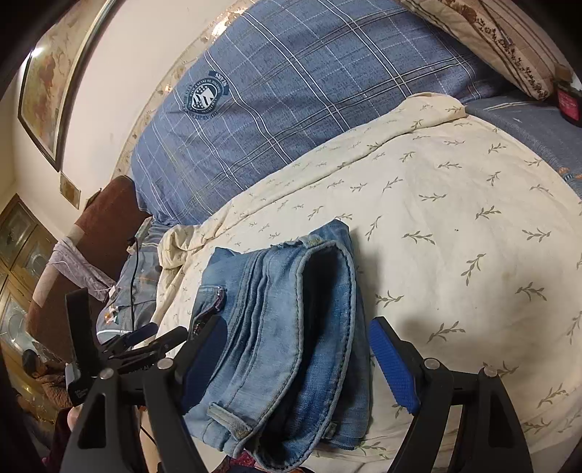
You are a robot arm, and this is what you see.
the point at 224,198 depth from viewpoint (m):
0.58
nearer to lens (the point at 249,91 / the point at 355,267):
point at 355,267
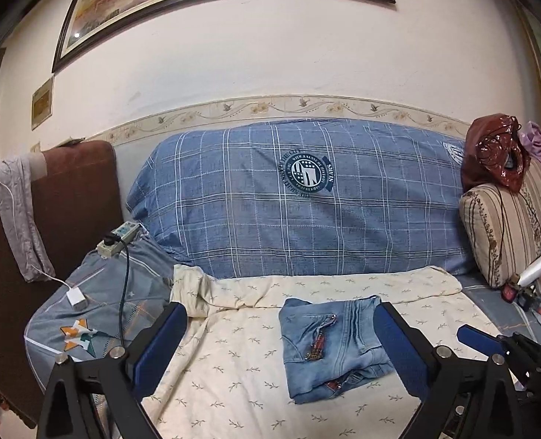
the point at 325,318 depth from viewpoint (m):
0.38
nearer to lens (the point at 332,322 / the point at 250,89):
point at 332,322
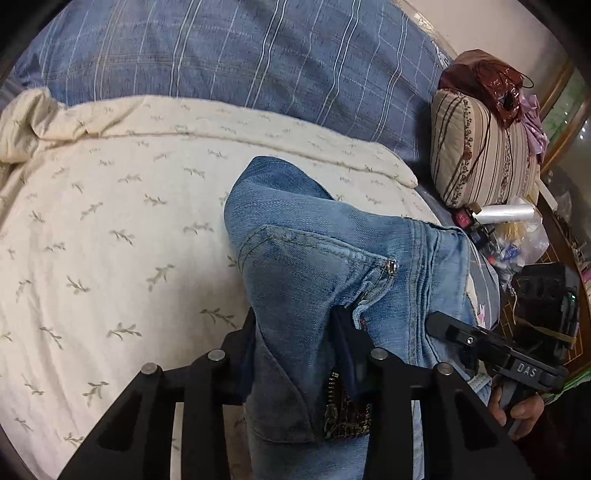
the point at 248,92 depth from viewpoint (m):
0.31
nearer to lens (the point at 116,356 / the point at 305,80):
point at 116,356
